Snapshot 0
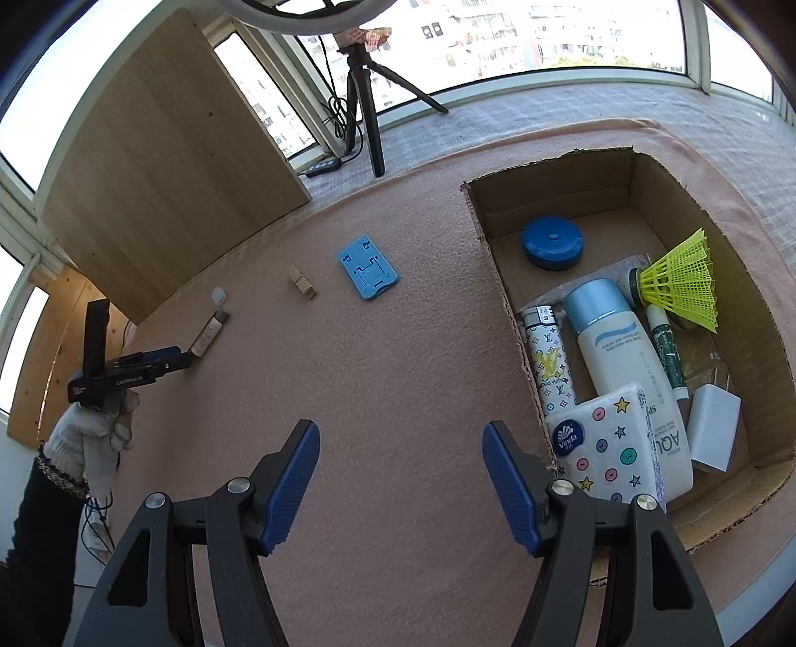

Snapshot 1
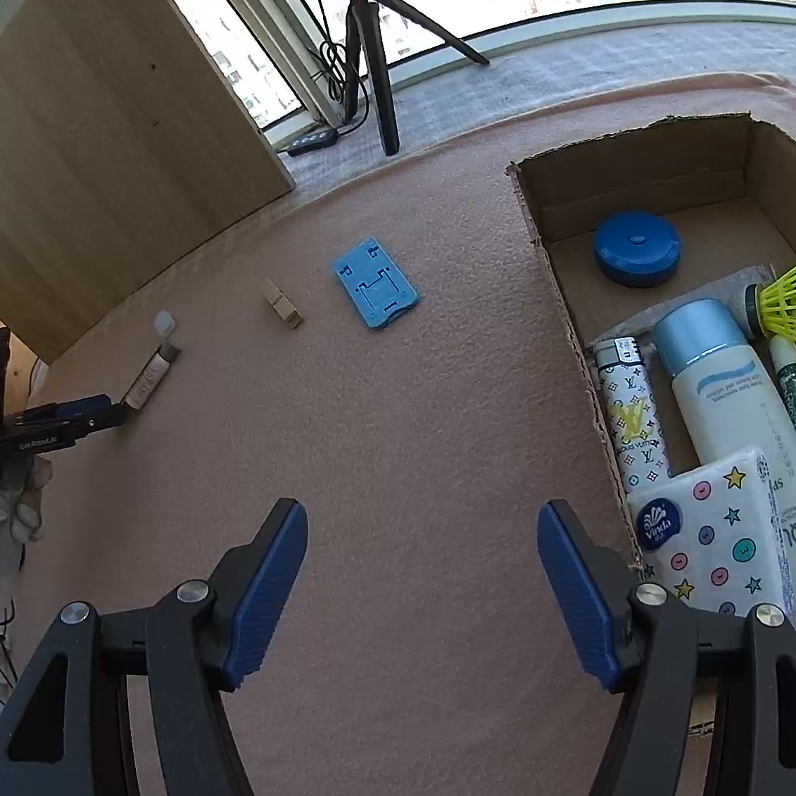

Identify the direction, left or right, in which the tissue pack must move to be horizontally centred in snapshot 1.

left

